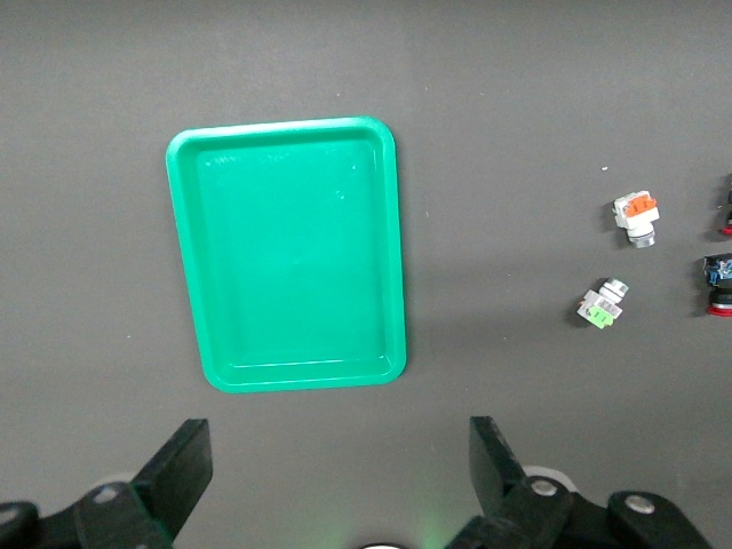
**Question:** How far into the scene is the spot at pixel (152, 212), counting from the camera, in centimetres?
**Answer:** 54.8 centimetres.

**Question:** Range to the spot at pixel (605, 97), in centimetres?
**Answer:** 51.4 centimetres.

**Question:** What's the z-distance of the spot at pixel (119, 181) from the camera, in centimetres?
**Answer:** 53.8 centimetres.

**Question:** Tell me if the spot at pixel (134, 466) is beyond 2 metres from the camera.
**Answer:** No.

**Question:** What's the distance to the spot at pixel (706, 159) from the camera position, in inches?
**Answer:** 21.0 inches.

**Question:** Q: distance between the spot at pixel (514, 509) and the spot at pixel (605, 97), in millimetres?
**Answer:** 550 millimetres.

